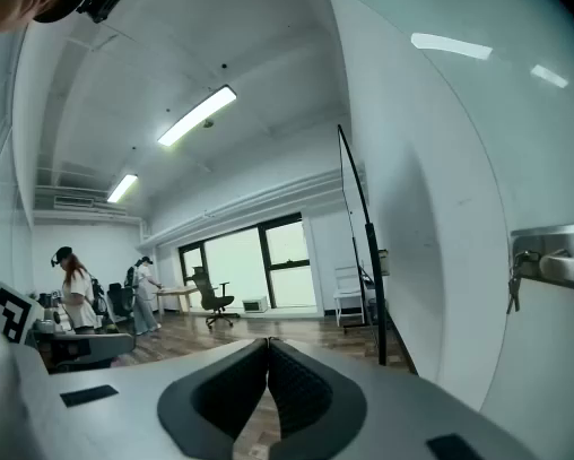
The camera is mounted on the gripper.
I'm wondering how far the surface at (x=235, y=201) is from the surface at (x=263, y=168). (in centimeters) It's about 83 cm.
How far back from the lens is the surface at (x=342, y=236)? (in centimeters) It's 260 cm away.
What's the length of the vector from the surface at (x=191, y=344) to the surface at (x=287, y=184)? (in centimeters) roughly 275 cm
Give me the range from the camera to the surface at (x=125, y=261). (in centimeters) Looks like 337 cm.
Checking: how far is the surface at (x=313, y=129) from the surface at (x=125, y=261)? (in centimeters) It's about 535 cm.
